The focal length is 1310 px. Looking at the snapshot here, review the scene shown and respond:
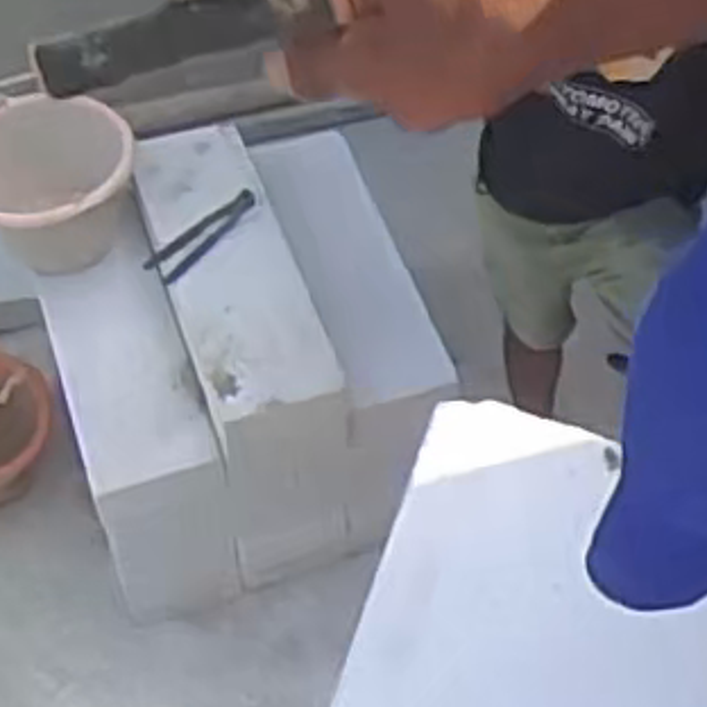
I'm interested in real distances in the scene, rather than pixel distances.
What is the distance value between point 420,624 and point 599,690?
0.267ft

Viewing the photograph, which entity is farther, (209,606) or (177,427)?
(209,606)

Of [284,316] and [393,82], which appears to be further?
[284,316]

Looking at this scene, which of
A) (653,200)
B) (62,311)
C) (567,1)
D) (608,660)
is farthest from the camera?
(62,311)

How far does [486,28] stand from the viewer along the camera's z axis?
0.39 meters

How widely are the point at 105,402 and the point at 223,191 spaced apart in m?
0.33

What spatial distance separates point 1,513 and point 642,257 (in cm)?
107.5

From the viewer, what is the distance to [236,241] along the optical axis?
1771 mm

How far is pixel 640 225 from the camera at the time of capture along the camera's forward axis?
1.66 meters

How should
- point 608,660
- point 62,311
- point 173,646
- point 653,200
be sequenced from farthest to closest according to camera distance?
point 173,646 → point 62,311 → point 653,200 → point 608,660

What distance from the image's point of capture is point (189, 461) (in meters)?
1.80

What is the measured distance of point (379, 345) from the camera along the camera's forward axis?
1.83 meters

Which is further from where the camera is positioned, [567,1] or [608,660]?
[608,660]

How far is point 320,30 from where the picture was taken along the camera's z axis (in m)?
0.40

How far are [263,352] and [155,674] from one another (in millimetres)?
583

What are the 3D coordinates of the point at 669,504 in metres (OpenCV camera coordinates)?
(0.102, 0.049, 0.419)

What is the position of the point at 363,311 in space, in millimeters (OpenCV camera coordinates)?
(14, -58, 1804)

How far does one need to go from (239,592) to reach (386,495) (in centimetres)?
29.8

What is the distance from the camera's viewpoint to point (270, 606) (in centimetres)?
211.3

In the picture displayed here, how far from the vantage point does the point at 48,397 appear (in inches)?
82.72

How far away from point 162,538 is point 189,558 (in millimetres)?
71

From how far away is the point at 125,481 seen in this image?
1.78m

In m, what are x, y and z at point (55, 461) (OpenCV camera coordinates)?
(-0.473, 0.171, 2.117)
